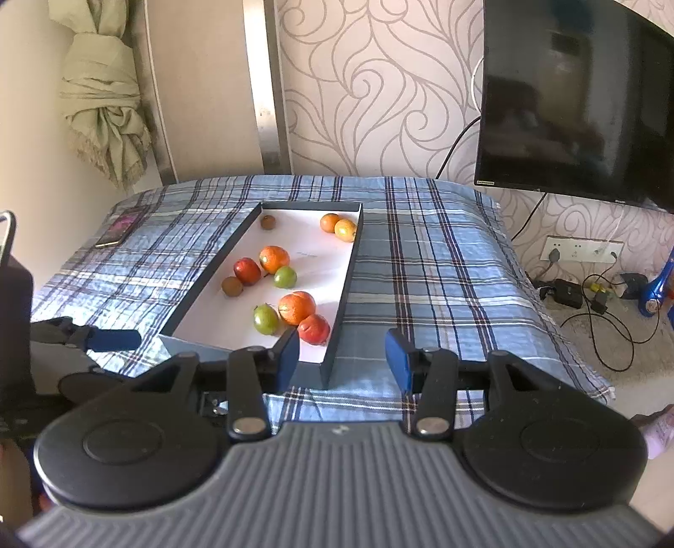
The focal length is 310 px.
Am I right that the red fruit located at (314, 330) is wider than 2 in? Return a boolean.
false
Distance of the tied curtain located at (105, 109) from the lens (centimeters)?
Estimated at 56.1 cm.
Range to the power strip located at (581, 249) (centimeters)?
Approximately 78.3 cm.
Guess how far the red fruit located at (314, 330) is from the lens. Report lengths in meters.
0.295 m.
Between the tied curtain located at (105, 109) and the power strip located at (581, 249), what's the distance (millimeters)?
I'd say 1431 mm.
